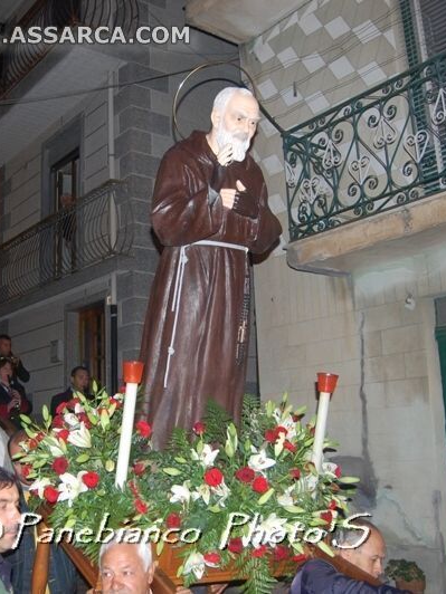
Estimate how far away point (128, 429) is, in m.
2.539
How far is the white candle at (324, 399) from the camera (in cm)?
269.1
